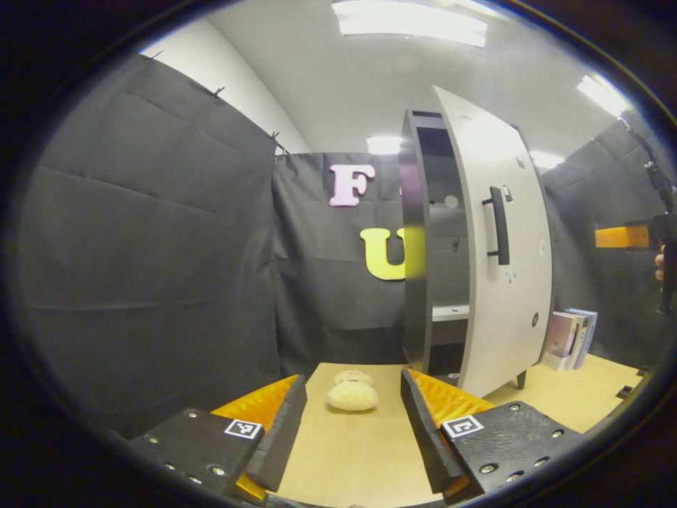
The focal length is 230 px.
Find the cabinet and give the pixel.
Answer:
[415,240]

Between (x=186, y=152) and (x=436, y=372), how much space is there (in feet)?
4.076

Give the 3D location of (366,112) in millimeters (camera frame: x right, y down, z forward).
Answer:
(309, -1879, 2140)

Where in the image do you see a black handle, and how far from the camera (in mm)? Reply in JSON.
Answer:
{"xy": [498, 226], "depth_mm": 288}

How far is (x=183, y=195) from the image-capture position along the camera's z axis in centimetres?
67.1

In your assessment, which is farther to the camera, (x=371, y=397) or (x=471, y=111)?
(x=371, y=397)

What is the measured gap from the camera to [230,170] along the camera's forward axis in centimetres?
90.4

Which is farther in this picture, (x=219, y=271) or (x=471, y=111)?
(x=219, y=271)

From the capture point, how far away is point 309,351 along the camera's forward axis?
1.041m

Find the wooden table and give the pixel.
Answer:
[346,466]

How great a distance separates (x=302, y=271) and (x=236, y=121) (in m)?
1.001

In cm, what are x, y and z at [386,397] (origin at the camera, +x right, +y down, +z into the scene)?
(15.6, 53.9, 59.2)

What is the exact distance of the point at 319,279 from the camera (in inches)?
42.18

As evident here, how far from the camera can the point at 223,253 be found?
834mm

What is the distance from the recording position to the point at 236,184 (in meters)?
0.933

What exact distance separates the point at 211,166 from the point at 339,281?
2.788ft

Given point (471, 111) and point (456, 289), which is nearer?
point (471, 111)

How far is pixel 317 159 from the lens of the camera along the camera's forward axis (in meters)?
1.309

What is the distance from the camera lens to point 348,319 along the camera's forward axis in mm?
1049

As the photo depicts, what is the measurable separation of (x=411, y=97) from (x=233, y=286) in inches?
102.18
